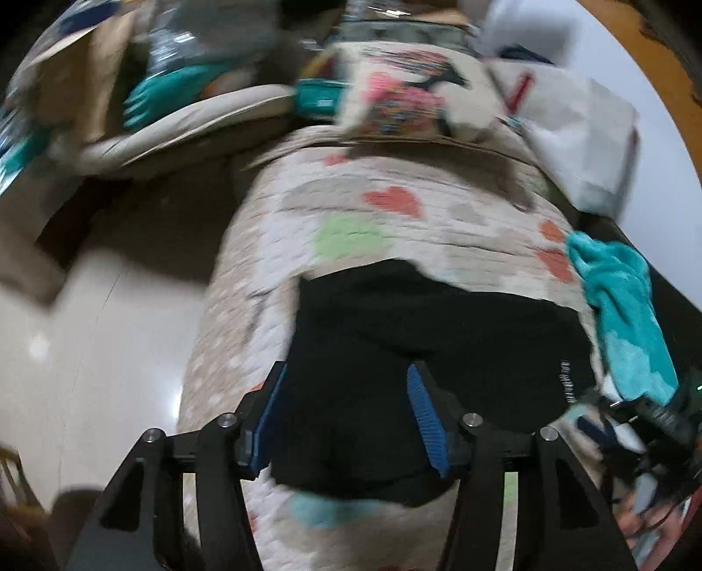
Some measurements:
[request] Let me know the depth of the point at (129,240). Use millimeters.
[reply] Roughly 693 mm.
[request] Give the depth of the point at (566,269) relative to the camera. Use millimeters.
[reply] Roughly 381 mm.
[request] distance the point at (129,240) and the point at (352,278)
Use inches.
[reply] Roughly 35.7 in.
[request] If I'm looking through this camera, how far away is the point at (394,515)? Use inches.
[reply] Roughly 6.4 in.
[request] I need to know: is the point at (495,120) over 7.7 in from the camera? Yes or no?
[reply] Yes.
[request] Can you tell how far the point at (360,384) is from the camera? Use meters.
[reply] Roughly 0.201 m.
